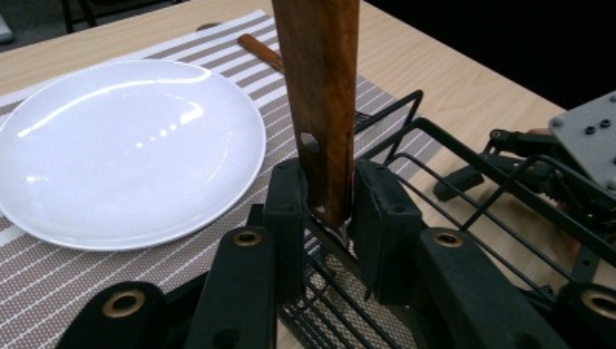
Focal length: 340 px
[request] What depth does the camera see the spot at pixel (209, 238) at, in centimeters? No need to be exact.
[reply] Looks like 24 cm.
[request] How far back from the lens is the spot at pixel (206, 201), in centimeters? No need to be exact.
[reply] Roughly 25 cm from the viewpoint.
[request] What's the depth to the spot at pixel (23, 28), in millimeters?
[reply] Somewhere near 1351 mm.
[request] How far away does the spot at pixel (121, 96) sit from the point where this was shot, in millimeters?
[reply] 301 mm from the camera.
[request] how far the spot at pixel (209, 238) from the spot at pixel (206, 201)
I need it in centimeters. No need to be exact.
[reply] Around 3 cm, point to point.
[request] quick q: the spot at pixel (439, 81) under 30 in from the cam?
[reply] Yes
